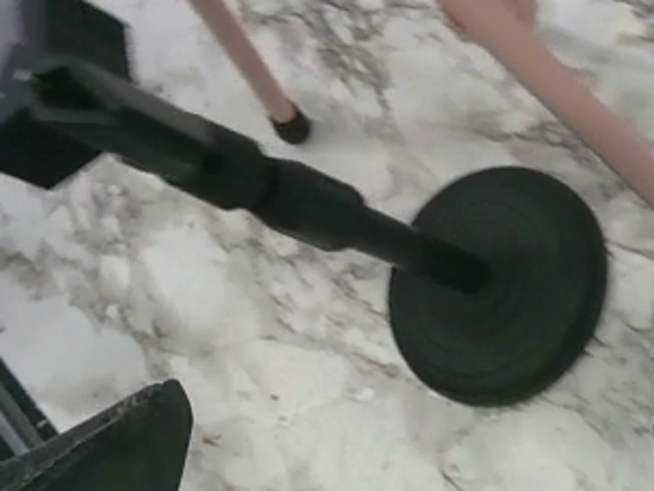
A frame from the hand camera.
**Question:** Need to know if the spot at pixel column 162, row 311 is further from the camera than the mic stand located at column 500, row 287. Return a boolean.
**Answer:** True

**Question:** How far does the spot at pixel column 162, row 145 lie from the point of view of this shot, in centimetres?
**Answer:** 22.8 centimetres.

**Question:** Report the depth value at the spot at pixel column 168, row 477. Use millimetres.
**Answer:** About 143 millimetres from the camera.

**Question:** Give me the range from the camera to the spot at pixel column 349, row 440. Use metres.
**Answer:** Maybe 0.416 metres.

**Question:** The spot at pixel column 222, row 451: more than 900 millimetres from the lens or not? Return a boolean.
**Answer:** False

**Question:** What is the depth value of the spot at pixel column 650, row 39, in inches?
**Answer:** Roughly 14.2 inches from the viewpoint.

